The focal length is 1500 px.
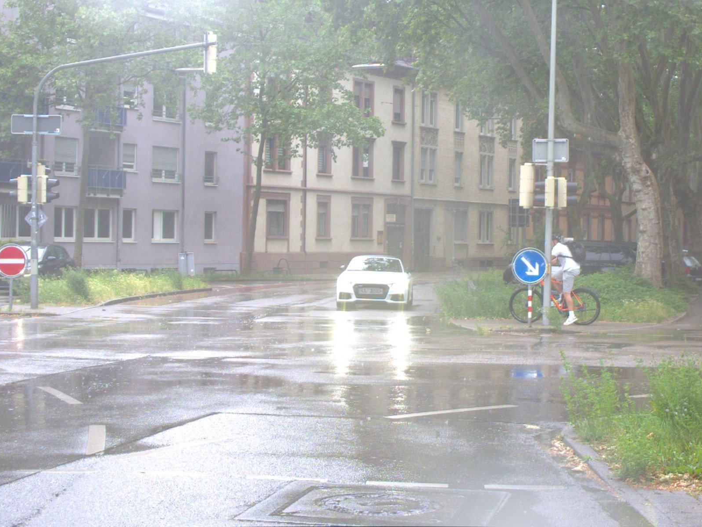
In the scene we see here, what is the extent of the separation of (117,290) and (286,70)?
27811 mm

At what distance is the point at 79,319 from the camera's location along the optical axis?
3015 cm

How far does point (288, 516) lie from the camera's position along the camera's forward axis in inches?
321

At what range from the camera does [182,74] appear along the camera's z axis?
2179 inches

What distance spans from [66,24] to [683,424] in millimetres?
45424

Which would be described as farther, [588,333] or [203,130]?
[203,130]

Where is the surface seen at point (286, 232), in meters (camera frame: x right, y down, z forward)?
(-3.23, -1.56, 75.36)

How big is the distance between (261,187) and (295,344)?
52.2 meters

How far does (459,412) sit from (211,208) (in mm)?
43490

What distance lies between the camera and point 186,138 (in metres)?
68.3

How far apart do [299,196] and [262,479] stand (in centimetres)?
6689

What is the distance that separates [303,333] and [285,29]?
42439 millimetres

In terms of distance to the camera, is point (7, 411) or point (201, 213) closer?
point (7, 411)

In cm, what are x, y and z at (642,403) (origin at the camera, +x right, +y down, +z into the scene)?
(223, 106, 1151)

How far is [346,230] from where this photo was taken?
79992 millimetres

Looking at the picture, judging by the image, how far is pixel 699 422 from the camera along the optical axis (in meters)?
10.4

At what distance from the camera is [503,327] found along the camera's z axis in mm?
27790

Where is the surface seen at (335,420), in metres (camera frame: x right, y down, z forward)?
(-0.12, 1.27, 12.28)

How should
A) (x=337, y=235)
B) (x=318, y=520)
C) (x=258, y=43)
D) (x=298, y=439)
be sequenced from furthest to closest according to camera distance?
1. (x=337, y=235)
2. (x=258, y=43)
3. (x=298, y=439)
4. (x=318, y=520)

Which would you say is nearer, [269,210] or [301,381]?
[301,381]

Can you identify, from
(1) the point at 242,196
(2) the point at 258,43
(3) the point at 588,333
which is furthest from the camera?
(1) the point at 242,196

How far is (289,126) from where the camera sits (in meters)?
65.3

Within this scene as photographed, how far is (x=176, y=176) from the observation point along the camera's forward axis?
67.8 metres
